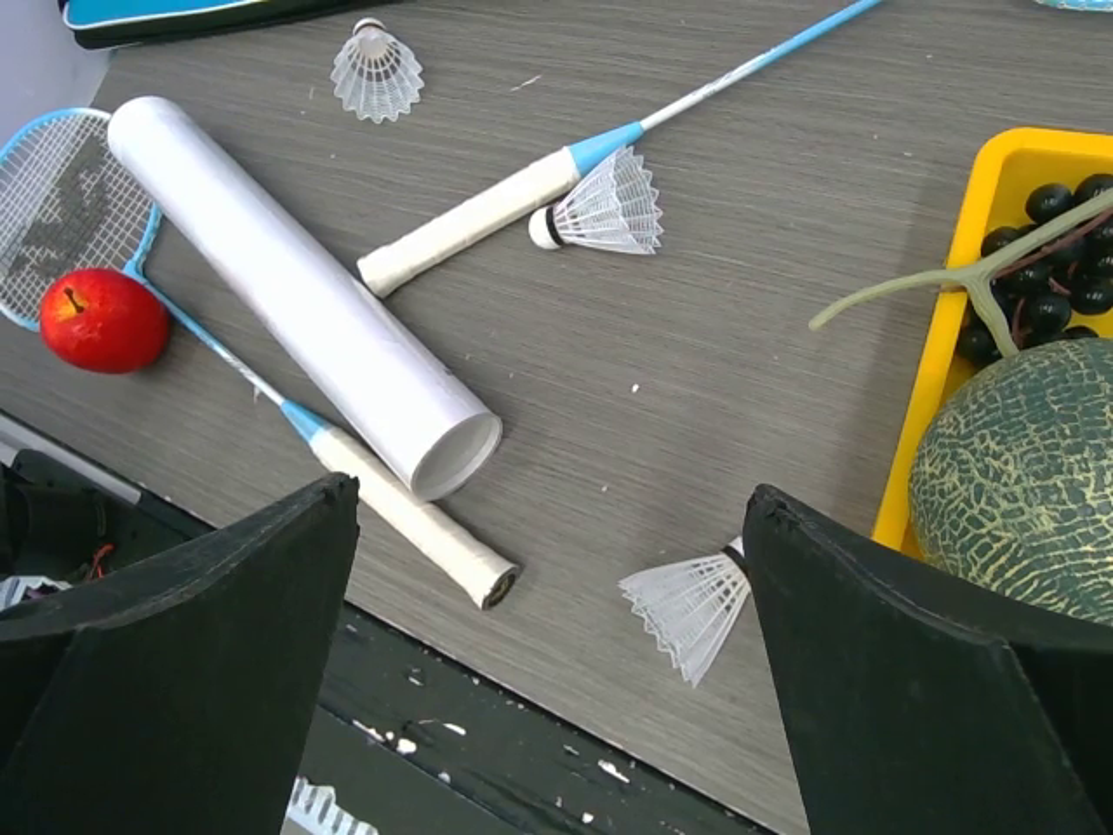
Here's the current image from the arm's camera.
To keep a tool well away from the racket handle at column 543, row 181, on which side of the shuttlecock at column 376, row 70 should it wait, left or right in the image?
left
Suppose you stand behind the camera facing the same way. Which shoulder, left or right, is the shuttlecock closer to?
left
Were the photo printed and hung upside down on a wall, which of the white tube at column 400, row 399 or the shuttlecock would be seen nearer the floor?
the shuttlecock
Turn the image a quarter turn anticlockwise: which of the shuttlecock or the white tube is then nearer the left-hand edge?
the shuttlecock
